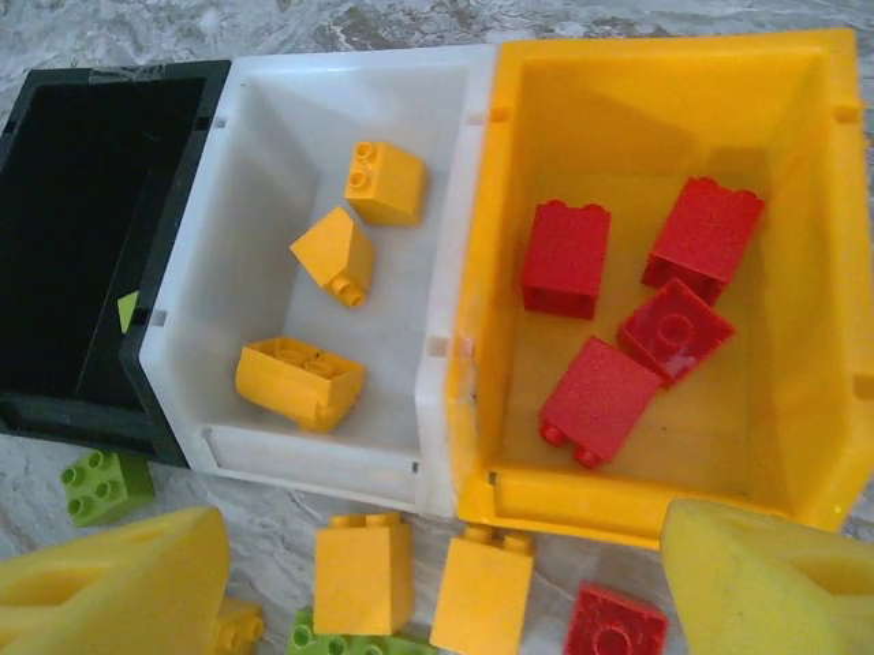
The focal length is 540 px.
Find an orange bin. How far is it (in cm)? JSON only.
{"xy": [806, 273], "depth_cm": 17.5}
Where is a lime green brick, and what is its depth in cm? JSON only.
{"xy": [108, 483], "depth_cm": 25.3}
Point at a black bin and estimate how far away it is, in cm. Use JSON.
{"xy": [82, 205], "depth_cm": 29.3}
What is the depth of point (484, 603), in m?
0.194
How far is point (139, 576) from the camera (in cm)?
6.9
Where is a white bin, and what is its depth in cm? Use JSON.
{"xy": [261, 152], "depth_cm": 24.7}
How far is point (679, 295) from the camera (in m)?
0.214
